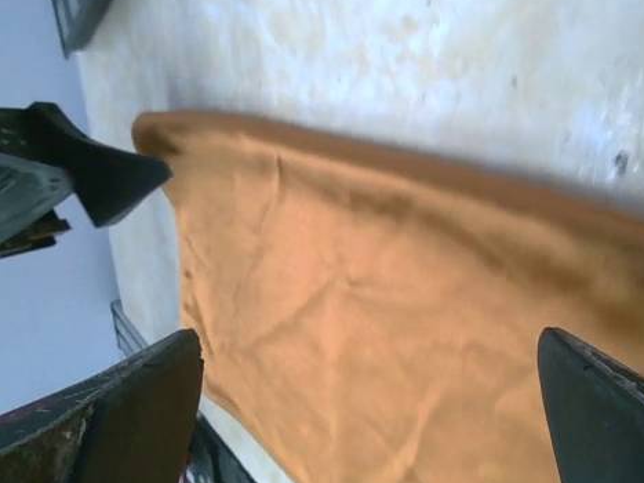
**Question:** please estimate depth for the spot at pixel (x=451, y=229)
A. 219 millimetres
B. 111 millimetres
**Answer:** A.

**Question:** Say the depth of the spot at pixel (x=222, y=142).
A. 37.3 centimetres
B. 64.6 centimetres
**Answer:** A.

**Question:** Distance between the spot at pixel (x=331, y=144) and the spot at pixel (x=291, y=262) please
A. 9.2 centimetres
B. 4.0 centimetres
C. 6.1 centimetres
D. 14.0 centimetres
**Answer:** A.

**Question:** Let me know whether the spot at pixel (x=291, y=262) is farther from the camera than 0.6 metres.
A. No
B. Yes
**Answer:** A.

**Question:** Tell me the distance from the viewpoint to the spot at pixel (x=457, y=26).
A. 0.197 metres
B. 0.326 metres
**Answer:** A.

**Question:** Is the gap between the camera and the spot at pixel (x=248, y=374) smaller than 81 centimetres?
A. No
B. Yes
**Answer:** B.

